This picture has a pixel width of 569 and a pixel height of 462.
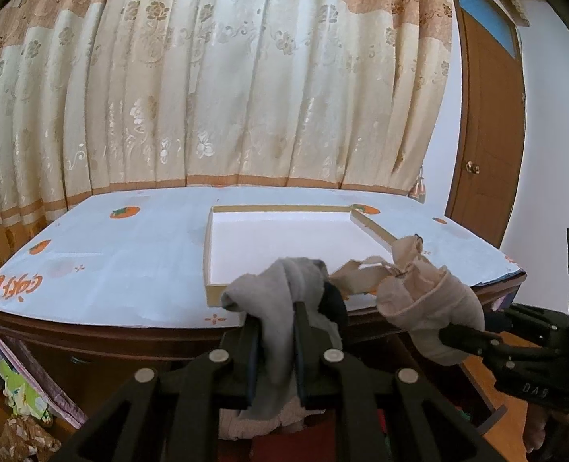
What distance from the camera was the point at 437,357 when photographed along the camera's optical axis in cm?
15.0

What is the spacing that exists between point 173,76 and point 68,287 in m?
0.603

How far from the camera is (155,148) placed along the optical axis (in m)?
0.624

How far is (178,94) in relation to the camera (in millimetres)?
566

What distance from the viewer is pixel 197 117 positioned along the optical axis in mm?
609

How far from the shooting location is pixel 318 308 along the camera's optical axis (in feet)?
0.403

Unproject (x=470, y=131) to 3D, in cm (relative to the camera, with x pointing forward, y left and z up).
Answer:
(87.7, -92.9, 51.6)

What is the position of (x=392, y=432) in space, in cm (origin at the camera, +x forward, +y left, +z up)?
(5.0, -3.5, -6.2)

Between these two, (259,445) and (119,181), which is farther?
(119,181)

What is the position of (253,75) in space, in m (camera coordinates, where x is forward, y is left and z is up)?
(0.597, 0.086, 0.454)

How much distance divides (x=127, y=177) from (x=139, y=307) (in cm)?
59.0

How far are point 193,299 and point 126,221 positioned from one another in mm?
310

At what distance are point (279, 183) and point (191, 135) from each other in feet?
1.046

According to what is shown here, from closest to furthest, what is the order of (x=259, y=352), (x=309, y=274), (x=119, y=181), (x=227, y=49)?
1. (x=259, y=352)
2. (x=309, y=274)
3. (x=227, y=49)
4. (x=119, y=181)

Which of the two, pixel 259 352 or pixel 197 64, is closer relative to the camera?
pixel 259 352

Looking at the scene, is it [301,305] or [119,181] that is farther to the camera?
[119,181]

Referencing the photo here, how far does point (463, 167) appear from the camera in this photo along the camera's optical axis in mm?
955

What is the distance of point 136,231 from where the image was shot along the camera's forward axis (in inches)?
15.61

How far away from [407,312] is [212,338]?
0.584ft

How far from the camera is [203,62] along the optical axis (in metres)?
0.534

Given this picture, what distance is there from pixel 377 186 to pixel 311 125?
339mm

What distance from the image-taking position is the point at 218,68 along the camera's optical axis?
559 mm

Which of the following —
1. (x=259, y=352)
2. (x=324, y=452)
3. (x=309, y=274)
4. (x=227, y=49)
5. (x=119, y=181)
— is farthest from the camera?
(x=119, y=181)
